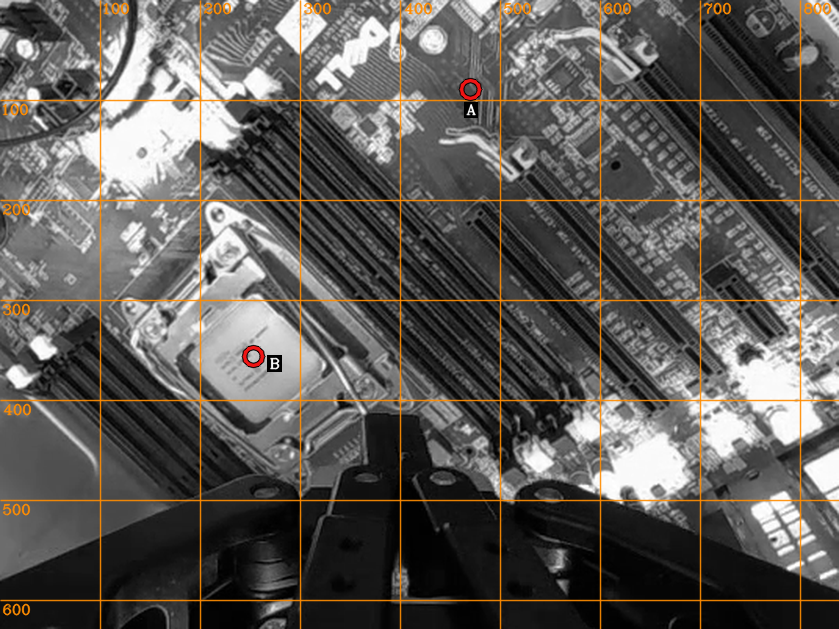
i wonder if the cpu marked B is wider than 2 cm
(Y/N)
Y
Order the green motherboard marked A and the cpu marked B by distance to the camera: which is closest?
the green motherboard
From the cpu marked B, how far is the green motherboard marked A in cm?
12.0 cm
